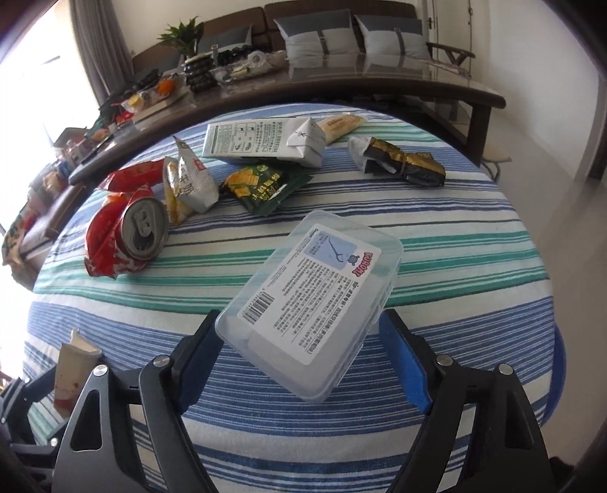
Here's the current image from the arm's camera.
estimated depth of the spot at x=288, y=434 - 8.7 centimetres
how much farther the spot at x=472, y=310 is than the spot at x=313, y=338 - 2.1 centimetres
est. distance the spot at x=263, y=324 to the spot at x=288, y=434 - 5.9 centimetres
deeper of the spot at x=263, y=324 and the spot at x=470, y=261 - the spot at x=470, y=261
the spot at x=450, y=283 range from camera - 12.4 centimetres
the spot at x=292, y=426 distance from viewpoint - 9.0 centimetres
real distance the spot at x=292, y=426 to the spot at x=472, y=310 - 11.9 centimetres
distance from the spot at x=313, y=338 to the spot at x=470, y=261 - 12.2 centimetres
